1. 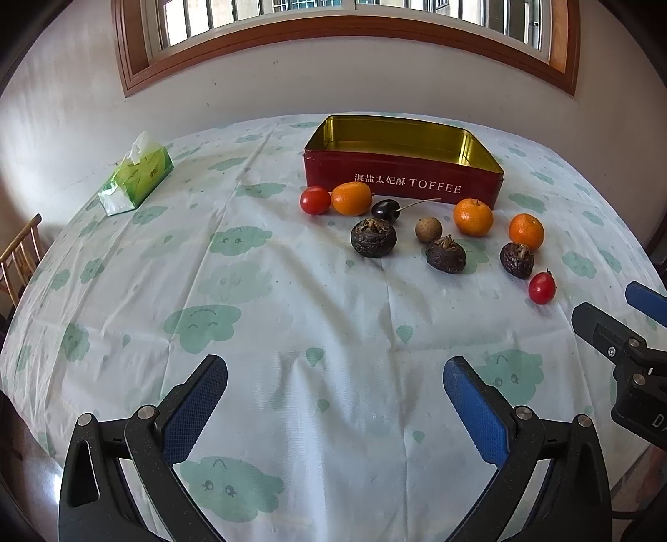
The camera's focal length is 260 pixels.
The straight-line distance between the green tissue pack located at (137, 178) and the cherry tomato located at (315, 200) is 0.318 m.
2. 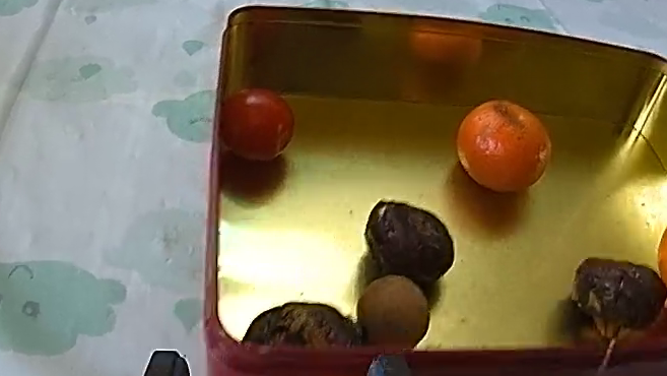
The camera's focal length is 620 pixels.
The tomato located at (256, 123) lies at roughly 0.254 m from the camera.
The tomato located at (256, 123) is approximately 0.032 m in width.
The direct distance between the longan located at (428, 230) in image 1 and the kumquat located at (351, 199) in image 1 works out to 0.077 m.
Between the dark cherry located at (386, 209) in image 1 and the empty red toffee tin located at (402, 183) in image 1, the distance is 0.059 m.
